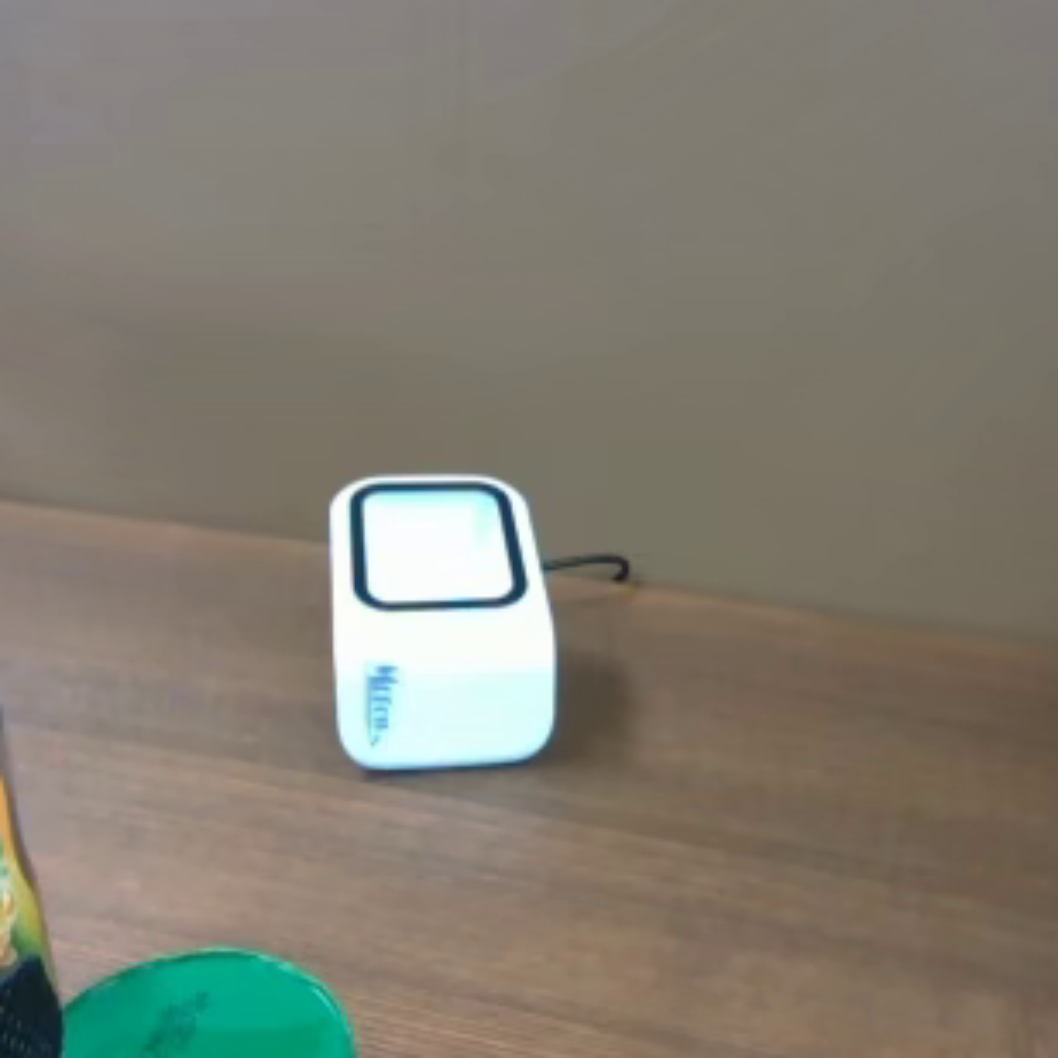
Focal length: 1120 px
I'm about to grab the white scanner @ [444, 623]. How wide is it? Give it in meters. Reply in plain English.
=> It's about 0.087 m across.
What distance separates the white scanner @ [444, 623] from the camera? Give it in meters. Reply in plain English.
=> Roughly 0.447 m.
